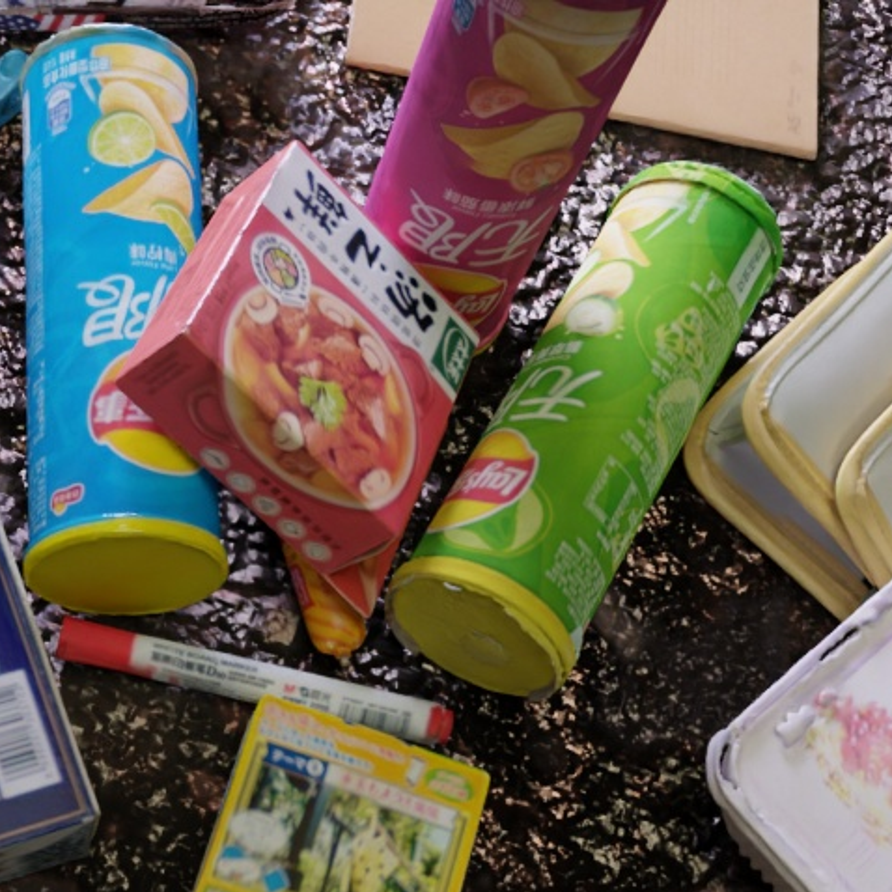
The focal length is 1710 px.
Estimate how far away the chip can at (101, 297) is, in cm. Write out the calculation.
Edges: (127, 25), (123, 613)
Real size across the view: about 21.6 cm
Apparent size = sqrt((127 - 123)^2 + (613 - 25)^2) = 588 px
Distance = focal length * real size / apparent size = 1710 * 21.6 / 588 = 62.8 cm
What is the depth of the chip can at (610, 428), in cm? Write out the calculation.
Edges: (719, 166), (457, 673)
Real size across the view: about 21.5 cm
Apparent size = sqrt((719 - 457)^2 + (673 - 166)^2) = 571 px
Distance = focal length * real size / apparent size = 1710 * 21.5 / 571 = 64.4 cm
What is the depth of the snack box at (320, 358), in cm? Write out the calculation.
Edges: (188, 256), (426, 473)
Real size across the view: about 11.4 cm
Apparent size = sqrt((426 - 188)^2 + (473 - 256)^2) = 322 px
Distance = focal length * real size / apparent size = 1710 * 11.4 / 322 = 60.5 cm
